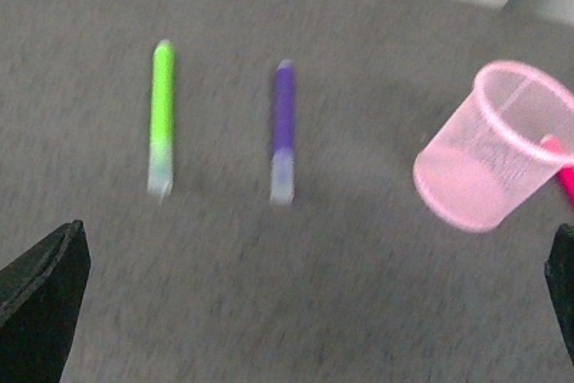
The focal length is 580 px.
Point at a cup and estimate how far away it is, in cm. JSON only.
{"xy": [486, 160], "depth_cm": 38.3}
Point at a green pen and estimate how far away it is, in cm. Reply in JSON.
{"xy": [164, 56], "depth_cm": 44.4}
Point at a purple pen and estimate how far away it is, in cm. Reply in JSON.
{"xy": [282, 121], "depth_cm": 44.2}
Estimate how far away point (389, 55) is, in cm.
55.9
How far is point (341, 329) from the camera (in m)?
0.345
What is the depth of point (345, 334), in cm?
34.4
